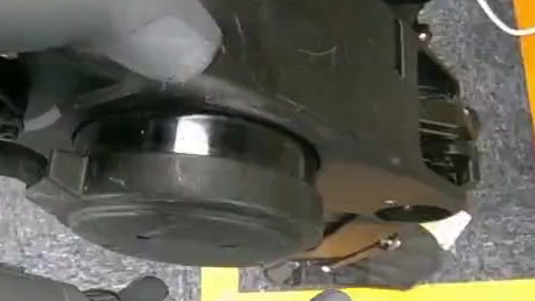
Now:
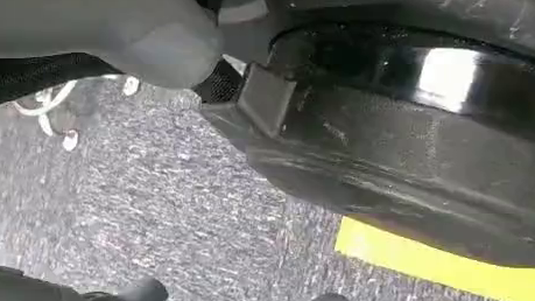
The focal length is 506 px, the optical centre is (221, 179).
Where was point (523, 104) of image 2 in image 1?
[230, 141]
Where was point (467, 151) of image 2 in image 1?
[200, 173]
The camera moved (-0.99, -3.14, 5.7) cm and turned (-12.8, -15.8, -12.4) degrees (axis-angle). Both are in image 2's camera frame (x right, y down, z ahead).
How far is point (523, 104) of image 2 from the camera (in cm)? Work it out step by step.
Same point in image 1: (230, 141)
Lens distortion: small
Corrected for the turn = (230, 141) rotated by (12.8, 15.8, 12.4) degrees = (399, 38)
Shift in x = 399 - 523 = -124 px
Pixels from centre = 399 - 221 = 178 px
Depth = (focal length * move right - pixels from centre * move ahead) / shift = (506 * (-0.99) - 178 * 5.7) / (-124) = (-500.94 - 1014.6) / (-124) = -1515.54 / (-124) = 12.2 cm
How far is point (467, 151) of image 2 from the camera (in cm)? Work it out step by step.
Same point in image 1: (200, 173)
Lens distortion: small
Corrected for the turn = (200, 173) rotated by (12.8, 15.8, 12.4) degrees = (357, 67)
Shift in x = 357 - 467 = -110 px
Pixels from centre = 357 - 221 = 136 px
Depth = (focal length * move right - pixels from centre * move ahead) / shift = (506 * (-0.99) - 136 * 5.7) / (-110) = (-500.94 - 775.2) / (-110) = -1276.14 / (-110) = 11.6 cm
